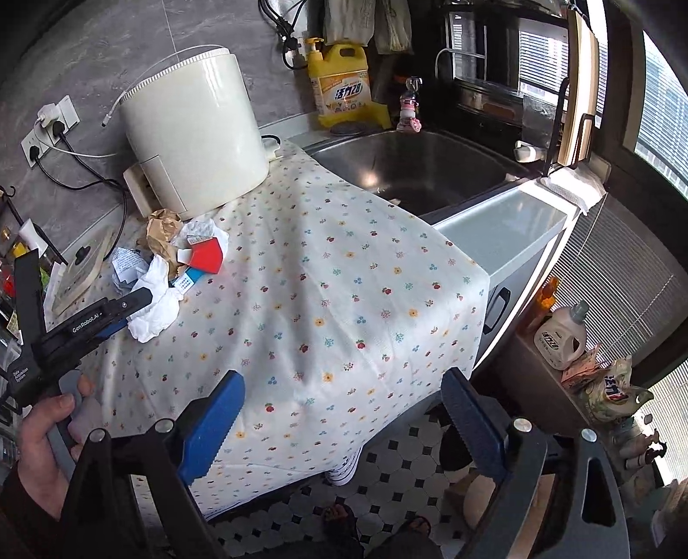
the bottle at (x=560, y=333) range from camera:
581 mm.
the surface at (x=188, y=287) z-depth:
285 mm.
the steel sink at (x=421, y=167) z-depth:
574 mm.
